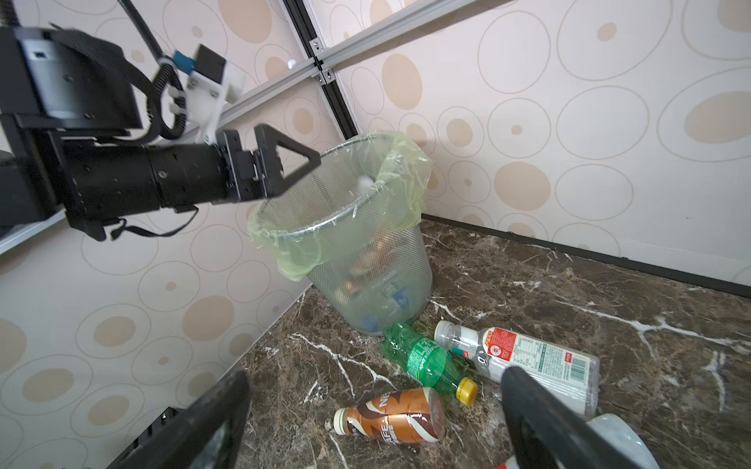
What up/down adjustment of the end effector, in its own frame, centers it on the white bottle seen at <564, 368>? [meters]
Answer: 0.186 meters down
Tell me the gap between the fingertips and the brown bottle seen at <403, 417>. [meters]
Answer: 0.304 meters
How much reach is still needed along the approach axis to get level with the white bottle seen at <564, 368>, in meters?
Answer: 0.151 meters
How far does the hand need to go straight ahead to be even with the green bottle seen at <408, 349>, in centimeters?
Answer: 22.8 centimeters
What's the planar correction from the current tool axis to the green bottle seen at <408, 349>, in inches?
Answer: 2.0 inches right and 9.7 inches down
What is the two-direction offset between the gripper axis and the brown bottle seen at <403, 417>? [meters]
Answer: 0.037 meters right and 0.266 meters down
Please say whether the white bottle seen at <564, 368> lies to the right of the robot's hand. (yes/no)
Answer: Yes
